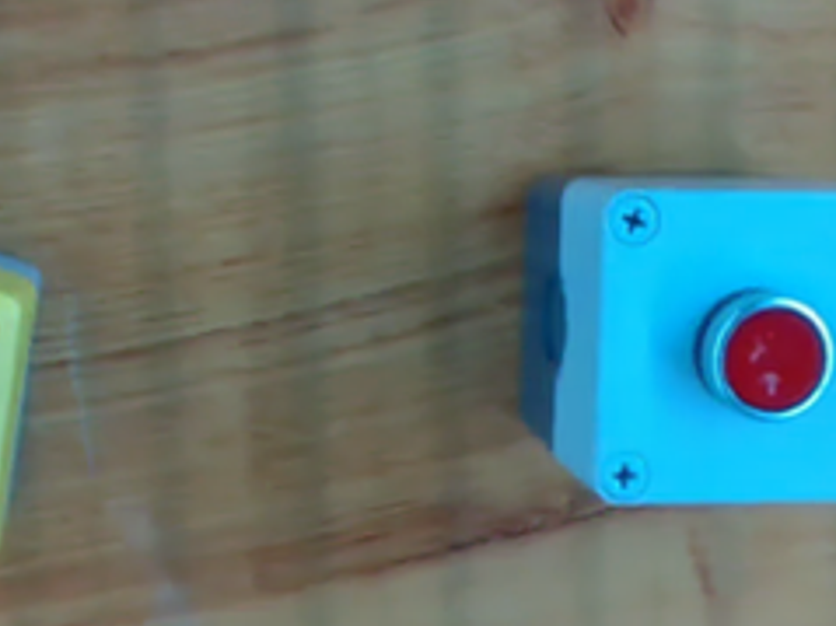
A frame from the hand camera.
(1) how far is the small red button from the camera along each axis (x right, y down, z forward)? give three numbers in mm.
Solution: (89, 15, 359)
